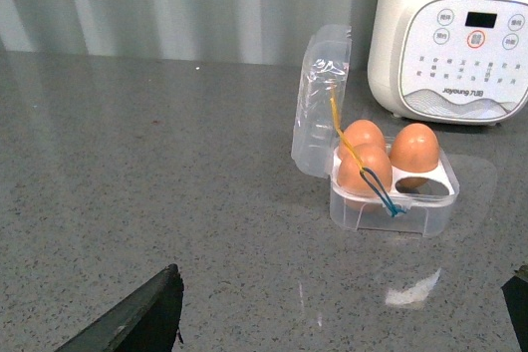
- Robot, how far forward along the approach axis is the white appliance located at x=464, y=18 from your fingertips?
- Roughly 0.379 m.
